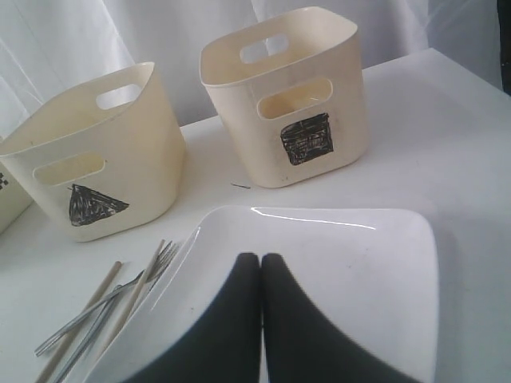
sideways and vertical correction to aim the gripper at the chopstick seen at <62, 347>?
Left by 15.8 cm, down by 17.4 cm
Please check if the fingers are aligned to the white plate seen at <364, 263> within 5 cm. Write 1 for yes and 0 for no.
0
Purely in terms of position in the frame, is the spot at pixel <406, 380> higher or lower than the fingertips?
Lower
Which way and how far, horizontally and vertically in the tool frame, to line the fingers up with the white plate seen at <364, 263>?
Right by 8.3 cm, down by 9.2 cm
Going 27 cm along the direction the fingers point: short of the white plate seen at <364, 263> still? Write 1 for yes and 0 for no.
0
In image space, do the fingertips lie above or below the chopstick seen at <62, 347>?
Above
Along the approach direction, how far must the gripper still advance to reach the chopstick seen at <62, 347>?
15.9 cm
